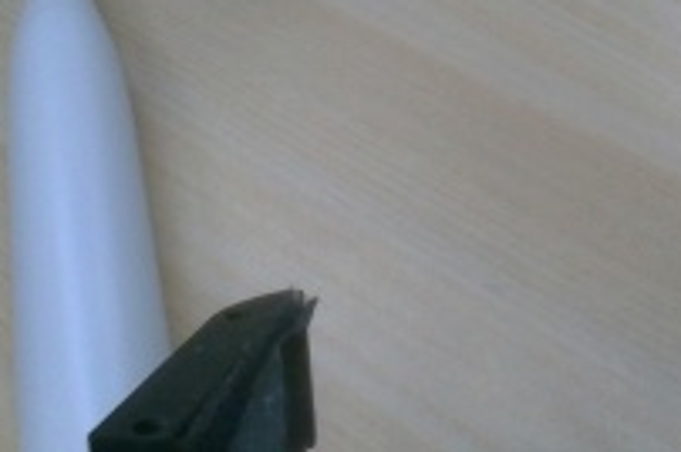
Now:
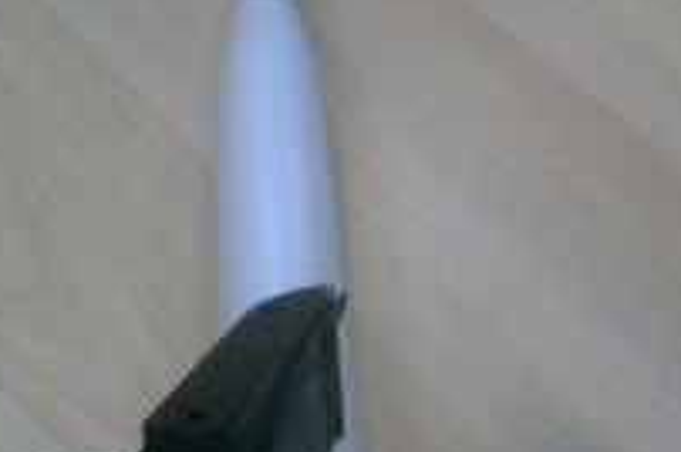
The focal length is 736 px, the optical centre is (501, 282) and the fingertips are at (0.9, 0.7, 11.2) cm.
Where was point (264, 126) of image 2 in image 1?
[57, 104]
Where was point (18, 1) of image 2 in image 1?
out of view
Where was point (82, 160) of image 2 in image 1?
out of view
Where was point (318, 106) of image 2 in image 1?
[118, 84]
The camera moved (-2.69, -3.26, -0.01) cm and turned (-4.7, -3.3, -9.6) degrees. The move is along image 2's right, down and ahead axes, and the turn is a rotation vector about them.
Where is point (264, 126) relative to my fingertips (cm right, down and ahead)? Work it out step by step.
In image 1: (57, 104)
Lens distortion: small
Without the rotation = (57, 104) rotated by (4.7, 3.3, 9.6) degrees = (142, -23)
Parallax in y = -23 - 126 = -149 px
Pixels from centre = -23 - 282 = -305 px
Depth = (focal length * move down - pixels from centre * move ahead) / parallax = (736 * (-3.26) - (-305) * (-0.01)) / (-149) = (-2399.36 - 3.05) / (-149) = -2402.41 / (-149) = 16.1 cm
Right of the camera = (x - centre x) * depth / focal length = (264 - 501) * 16.1 / 736 = -5.2 cm
Down from the camera = (y - centre y) * depth / focal length = (126 - 282) * 16.1 / 736 = -3.4 cm
From the fingertips = (right, down, depth) - fingertips = (-5.2, -3.4, 16.1) - (0.9, 0.7, 11.2) = (-6.1, -4.1, 4.9) cm
Is that point where the fingertips would close? no
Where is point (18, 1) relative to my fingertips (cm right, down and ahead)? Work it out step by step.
In image 1: out of view, so can't triangulate
Estimated depth ≈ 19.4 cm
Right of the camera ≈ -12.9 cm
Down from the camera ≈ -7.5 cm
From the fingertips = (right, down, depth) - fingertips = (-12.9, -7.5, 19.4) - (0.9, 0.7, 11.2) = (-13.8, -8.2, 8.2) cm
Is that point where the fingertips would close? no
